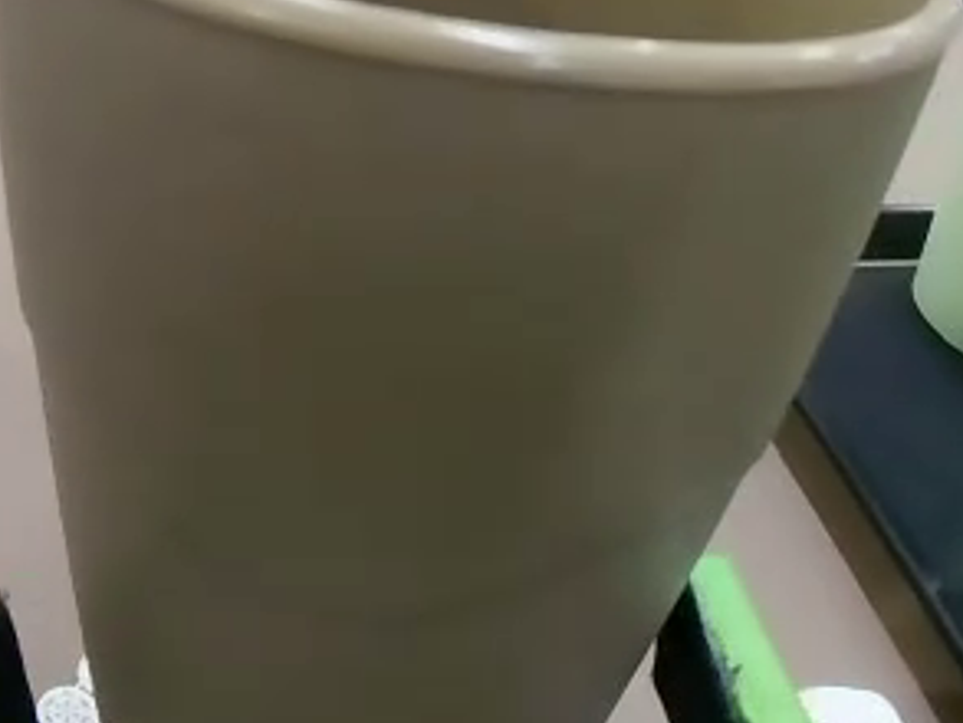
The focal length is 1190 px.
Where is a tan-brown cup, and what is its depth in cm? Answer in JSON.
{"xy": [455, 123], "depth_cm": 7.1}
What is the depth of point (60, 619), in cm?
21.3
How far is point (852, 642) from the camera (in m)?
0.225
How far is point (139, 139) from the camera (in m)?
0.078
